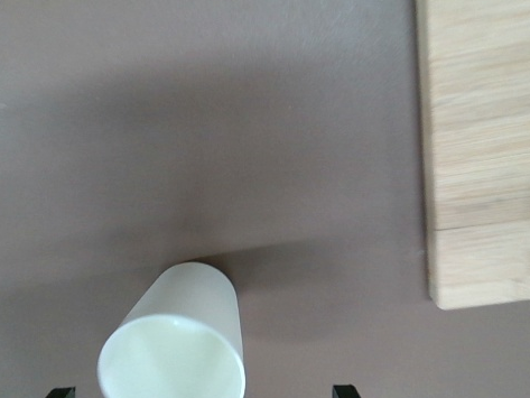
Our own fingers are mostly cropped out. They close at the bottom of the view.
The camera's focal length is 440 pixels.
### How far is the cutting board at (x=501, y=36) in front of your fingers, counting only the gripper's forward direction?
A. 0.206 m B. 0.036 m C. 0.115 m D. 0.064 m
D

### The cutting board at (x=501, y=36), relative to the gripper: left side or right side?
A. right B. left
A

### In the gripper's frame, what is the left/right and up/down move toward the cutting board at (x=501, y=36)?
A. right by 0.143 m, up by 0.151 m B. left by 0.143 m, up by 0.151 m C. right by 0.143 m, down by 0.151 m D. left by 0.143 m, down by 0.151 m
A

